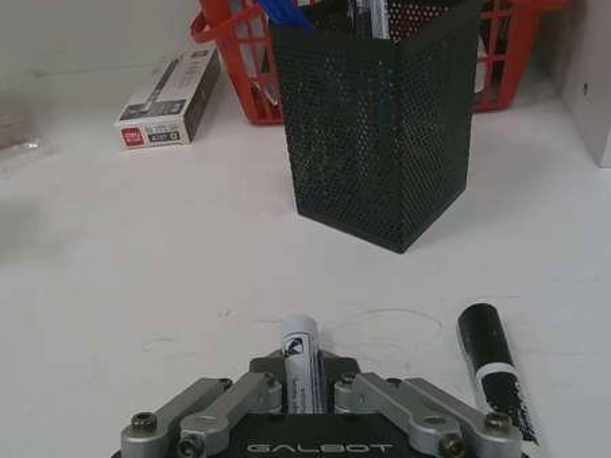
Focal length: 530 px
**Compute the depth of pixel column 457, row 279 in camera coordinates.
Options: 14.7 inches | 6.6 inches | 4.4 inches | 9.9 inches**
9.9 inches

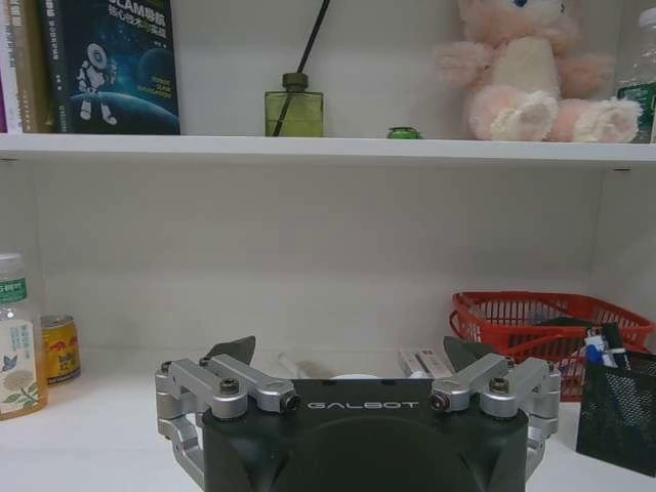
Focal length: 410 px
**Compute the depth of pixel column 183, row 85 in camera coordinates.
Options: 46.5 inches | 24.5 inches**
24.5 inches

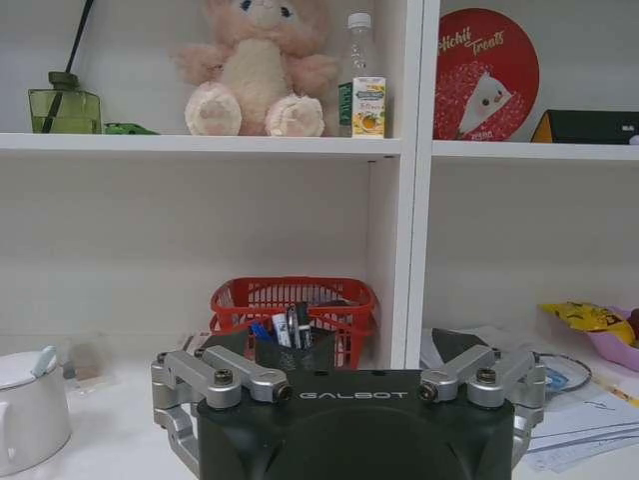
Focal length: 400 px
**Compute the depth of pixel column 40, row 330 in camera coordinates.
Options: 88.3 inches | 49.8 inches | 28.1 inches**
28.1 inches

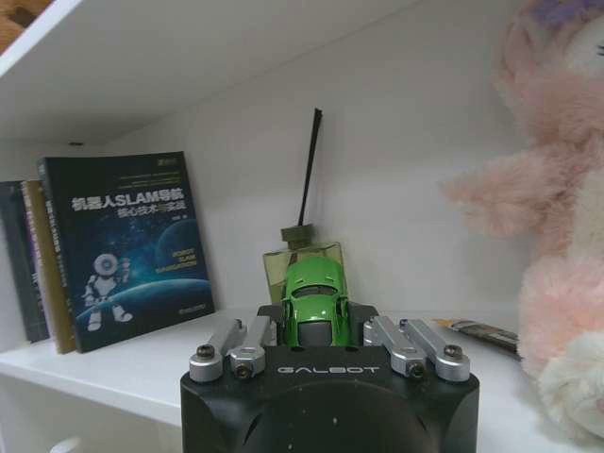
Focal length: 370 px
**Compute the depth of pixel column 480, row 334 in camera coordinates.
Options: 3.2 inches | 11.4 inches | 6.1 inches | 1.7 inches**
11.4 inches

